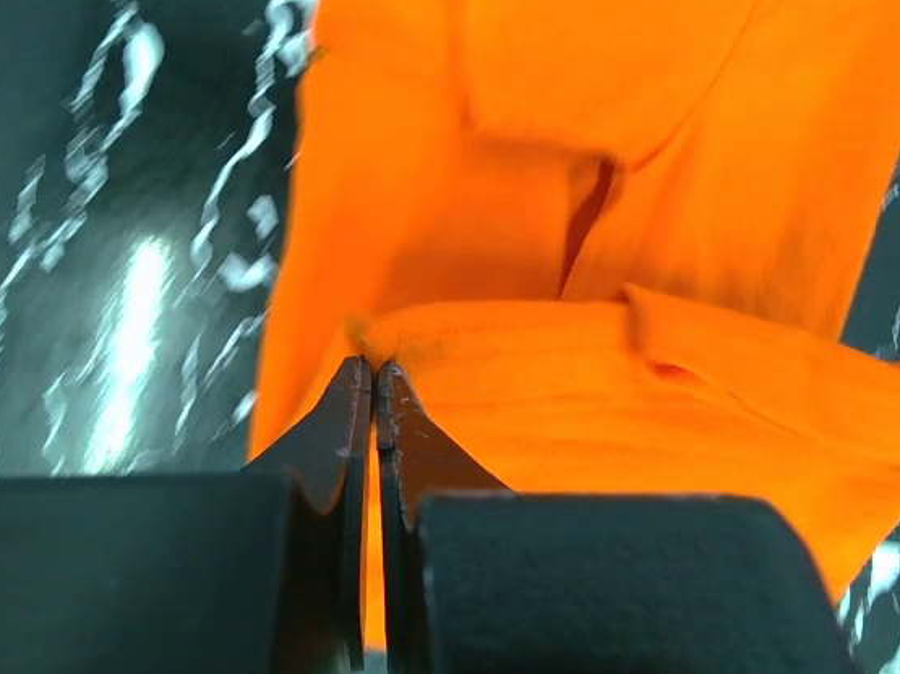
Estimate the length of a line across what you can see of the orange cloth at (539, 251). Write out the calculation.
Real size ~ 21.7 cm
Edges: (286, 251), (865, 251)
Size in pixels = 865 - 286 = 579 px
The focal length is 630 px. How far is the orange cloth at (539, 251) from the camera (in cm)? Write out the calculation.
Depth = focal length * real size / size in pixels = 630 * 21.7 / 579 = 23.6 cm
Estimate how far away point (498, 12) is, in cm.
21.3
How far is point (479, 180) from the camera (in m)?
0.218
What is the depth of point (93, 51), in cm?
20.9
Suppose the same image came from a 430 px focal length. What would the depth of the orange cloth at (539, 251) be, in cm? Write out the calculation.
Depth = focal length * real size / size in pixels = 430 * 21.7 / 579 = 16.1 cm
